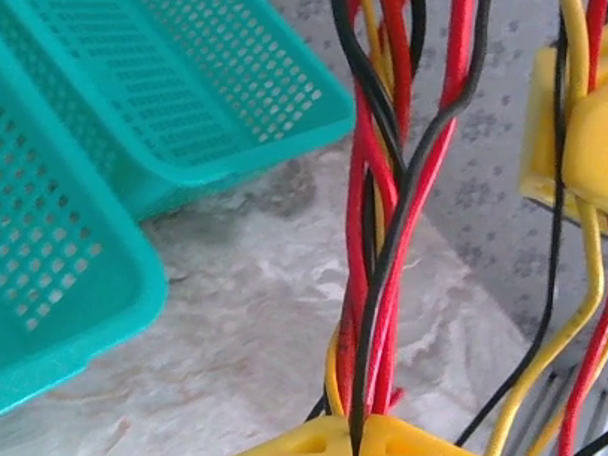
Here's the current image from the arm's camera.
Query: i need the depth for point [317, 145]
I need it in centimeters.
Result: ~46.3cm
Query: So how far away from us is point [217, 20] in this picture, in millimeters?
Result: ~577mm
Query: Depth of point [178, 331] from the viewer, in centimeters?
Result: ~41.2cm
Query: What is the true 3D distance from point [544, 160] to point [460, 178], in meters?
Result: ~0.672m
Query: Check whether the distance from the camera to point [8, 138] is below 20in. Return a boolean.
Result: True
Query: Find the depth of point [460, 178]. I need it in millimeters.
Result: ~751mm
